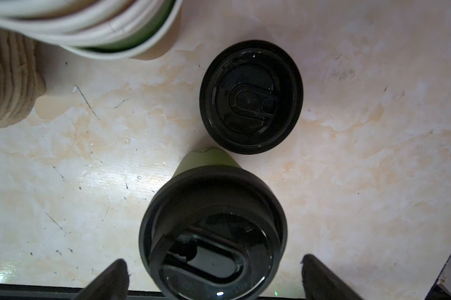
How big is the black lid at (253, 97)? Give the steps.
Actual size ~ 9.3 cm
Edges: (199, 97), (302, 97)
Size in pixels = 302 - 199 = 103 px
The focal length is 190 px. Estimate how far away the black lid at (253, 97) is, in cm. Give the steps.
Distance from the camera = focal length * actual size / size in pixels = 190 * 9.3 / 103 = 17.2 cm
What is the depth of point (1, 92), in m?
0.12
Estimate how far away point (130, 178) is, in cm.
21.6
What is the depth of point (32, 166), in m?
0.20
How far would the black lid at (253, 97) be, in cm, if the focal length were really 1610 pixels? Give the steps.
Distance from the camera = focal length * actual size / size in pixels = 1610 * 9.3 / 103 = 145.4 cm
